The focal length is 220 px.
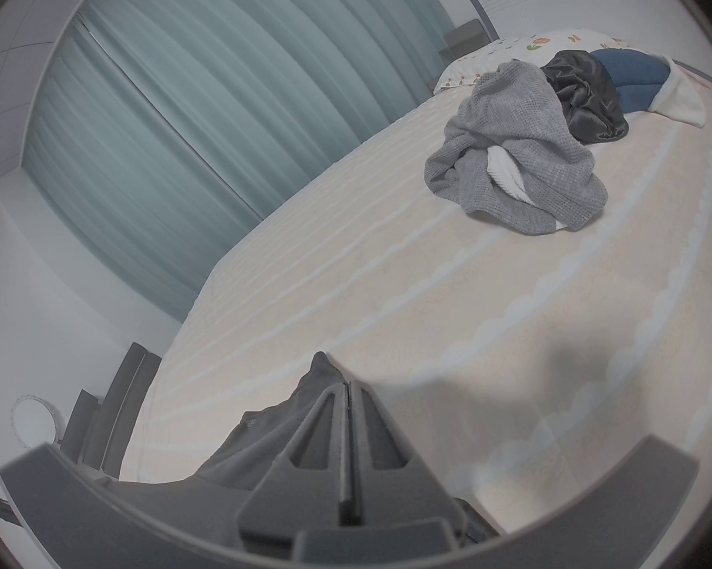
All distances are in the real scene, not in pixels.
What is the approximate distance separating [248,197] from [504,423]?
5.003 ft

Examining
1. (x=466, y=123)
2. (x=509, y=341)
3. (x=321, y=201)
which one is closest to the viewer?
(x=509, y=341)

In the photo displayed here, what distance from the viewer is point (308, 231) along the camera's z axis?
494 millimetres

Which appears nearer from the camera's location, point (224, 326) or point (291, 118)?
point (224, 326)

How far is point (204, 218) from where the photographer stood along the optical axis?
1.29 metres

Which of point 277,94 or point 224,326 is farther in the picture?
point 277,94

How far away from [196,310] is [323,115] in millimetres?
1172

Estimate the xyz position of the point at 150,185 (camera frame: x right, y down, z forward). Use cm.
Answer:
(-142.4, -67.6, 104.5)

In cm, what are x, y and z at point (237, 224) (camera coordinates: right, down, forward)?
(-82.7, -41.6, 136.2)

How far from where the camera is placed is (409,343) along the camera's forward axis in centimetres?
18.0

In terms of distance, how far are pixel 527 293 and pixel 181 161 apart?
1692 millimetres

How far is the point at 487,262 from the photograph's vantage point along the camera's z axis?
180mm

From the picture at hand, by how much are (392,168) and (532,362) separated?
45.2 centimetres

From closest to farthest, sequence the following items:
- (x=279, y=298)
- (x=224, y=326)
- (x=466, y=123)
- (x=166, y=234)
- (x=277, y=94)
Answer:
1. (x=466, y=123)
2. (x=279, y=298)
3. (x=224, y=326)
4. (x=277, y=94)
5. (x=166, y=234)

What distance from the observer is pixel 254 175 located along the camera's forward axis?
1.16 m

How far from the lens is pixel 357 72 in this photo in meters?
0.86

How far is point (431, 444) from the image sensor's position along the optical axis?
0.12m

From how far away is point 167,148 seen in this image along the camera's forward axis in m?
0.92

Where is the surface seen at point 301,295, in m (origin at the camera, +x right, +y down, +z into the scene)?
(-0.084, 0.018, 0.332)

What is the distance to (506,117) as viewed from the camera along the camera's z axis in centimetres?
15.5

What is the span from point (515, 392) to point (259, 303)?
417 millimetres

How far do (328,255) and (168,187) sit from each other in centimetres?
155.2

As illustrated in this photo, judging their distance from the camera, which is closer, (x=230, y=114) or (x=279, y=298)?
(x=279, y=298)
